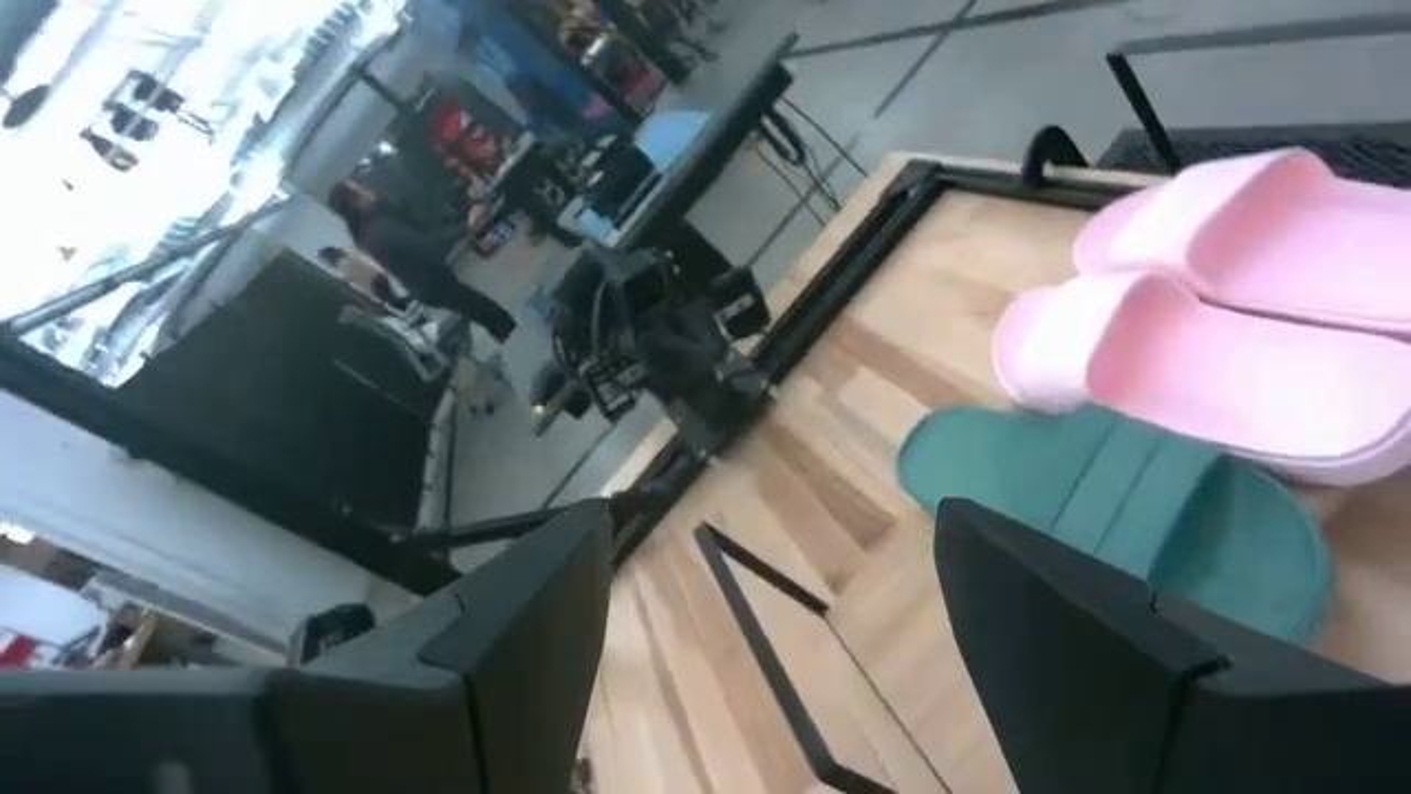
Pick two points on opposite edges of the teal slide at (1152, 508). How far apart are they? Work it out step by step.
Actual size ≈ 25.1 cm
Endpoints: (919, 424), (1330, 572)
Size in pixels = sqrt((1330 - 919)^2 + (572 - 424)^2) = 437 px
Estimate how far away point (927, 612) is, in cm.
47.7
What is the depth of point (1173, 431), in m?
0.39
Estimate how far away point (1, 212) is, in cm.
317.4
